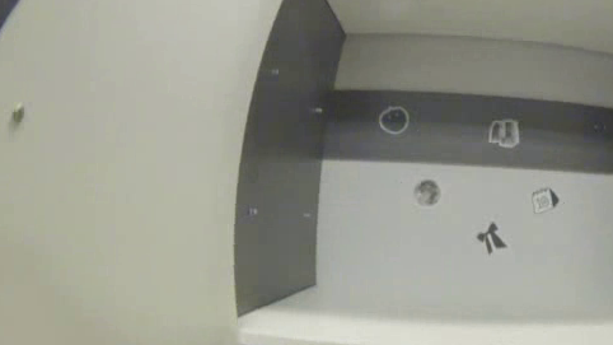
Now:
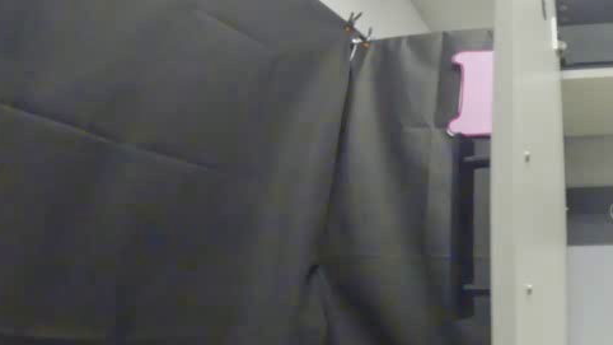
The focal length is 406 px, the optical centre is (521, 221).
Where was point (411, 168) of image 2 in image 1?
hidden
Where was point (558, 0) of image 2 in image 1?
out of view
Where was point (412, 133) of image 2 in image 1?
hidden
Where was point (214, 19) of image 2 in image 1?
out of view
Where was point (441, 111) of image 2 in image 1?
hidden
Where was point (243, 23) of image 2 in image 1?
out of view
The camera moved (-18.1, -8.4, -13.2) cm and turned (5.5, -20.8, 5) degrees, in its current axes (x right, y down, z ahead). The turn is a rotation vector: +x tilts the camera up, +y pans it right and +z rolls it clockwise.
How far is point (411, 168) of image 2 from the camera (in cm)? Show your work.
Same point in image 1: hidden, so can't triangulate
Depth: about 114.6 cm
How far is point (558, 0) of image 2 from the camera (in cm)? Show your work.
Same point in image 1: out of view, so can't triangulate
Depth: about 56.1 cm
